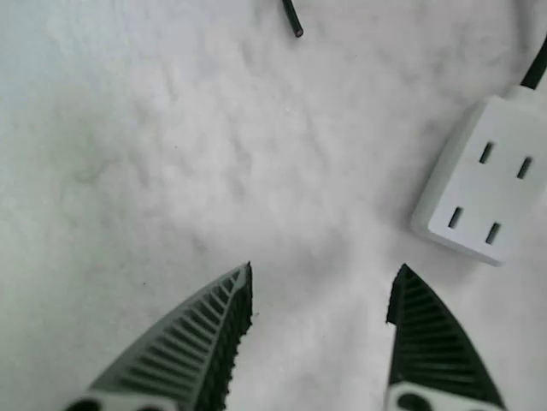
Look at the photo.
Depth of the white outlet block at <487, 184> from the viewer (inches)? Approximately 5 in.
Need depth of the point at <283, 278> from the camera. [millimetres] Roughly 153 mm from the viewpoint.
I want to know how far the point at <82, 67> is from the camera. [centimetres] Close to 17 cm.
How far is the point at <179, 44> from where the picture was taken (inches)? 6 in.
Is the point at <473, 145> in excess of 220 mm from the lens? no
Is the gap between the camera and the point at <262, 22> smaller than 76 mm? no
